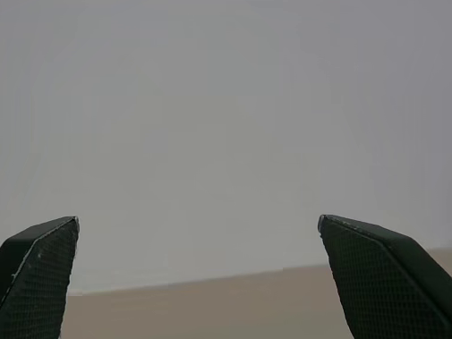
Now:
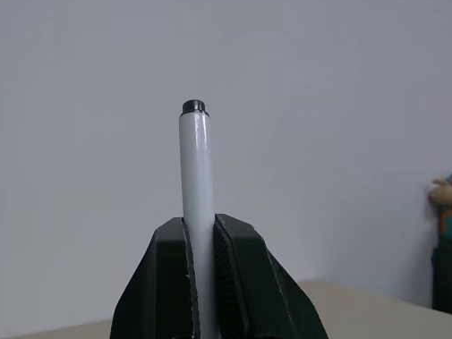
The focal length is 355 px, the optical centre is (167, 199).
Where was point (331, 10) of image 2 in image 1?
out of view
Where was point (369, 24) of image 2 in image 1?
out of view
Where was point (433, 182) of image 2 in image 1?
out of view
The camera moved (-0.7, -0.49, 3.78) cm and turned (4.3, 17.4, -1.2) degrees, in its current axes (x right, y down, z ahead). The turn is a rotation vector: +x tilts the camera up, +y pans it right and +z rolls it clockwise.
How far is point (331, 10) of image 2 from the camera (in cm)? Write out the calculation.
Match in image 1: out of view, so can't triangulate
Depth ≈ 80.3 cm
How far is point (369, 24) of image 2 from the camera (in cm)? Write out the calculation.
Match in image 1: out of view, so can't triangulate
Depth ≈ 85.4 cm
